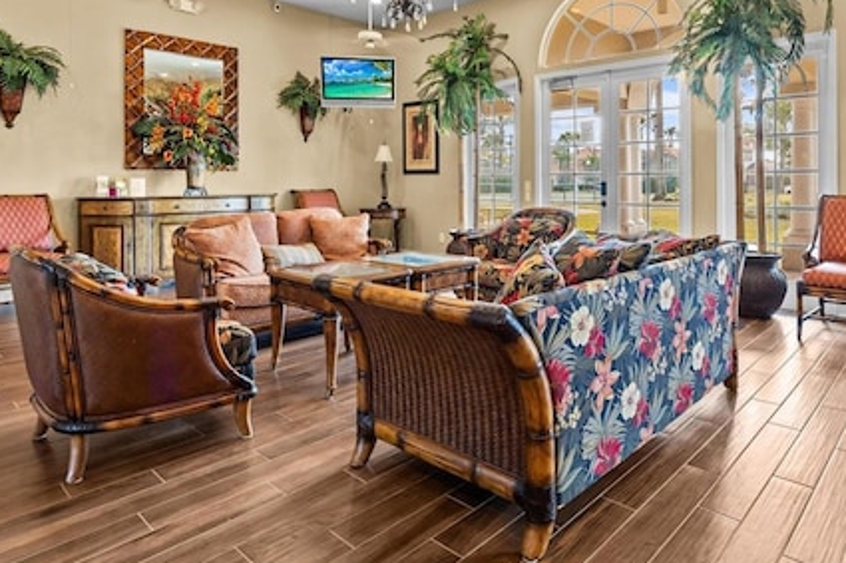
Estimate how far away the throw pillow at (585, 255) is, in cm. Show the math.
Edges: (552, 257), (619, 257)
Physical span ≈ 25.6 cm
Span in pixels = 619 - 552 = 67 px
Focal length ≈ 580 px
Depth = focal length * physical span / span in pixels = 580 * 25.6 / 67 = 221.6 cm
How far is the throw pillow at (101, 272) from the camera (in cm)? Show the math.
Edges: (60, 255), (135, 291)
Physical span ≈ 36.1 cm
Span in pixels = sqrt((135 - 60)^2 + (291 - 255)^2) = 83 px
Depth = focal length * physical span / span in pixels = 580 * 36.1 / 83 = 252.3 cm
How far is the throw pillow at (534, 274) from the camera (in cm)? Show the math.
Edges: (495, 299), (563, 278)
Physical span ≈ 24.9 cm
Span in pixels = sqrt((563 - 495)^2 + (299 - 278)^2) = 71 px
Depth = focal length * physical span / span in pixels = 580 * 24.9 / 71 = 203.4 cm
